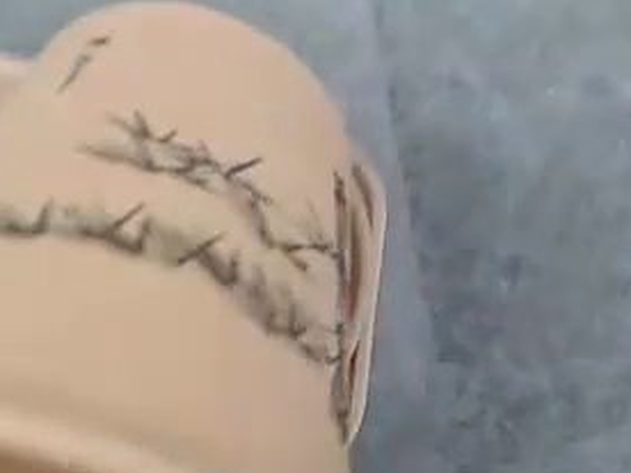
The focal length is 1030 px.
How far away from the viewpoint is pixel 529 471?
1.209 feet

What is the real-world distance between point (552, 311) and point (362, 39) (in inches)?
5.37

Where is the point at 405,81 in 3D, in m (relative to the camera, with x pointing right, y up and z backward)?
(0.037, 0.063, -0.430)

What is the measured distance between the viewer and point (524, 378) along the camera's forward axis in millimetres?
383

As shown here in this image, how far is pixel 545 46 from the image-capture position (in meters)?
0.454

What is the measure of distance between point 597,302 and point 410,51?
130mm

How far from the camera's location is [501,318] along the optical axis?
0.392 m

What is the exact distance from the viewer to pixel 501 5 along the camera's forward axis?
45.9 cm

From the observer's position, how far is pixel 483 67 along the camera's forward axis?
0.441 m

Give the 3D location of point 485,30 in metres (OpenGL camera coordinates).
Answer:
(0.073, 0.088, -0.451)

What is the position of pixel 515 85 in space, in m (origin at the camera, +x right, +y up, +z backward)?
(0.085, 0.064, -0.441)

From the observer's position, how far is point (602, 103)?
446mm

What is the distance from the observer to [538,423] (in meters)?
0.377

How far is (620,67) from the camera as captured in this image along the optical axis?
458 millimetres

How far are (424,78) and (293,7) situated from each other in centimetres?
6.0
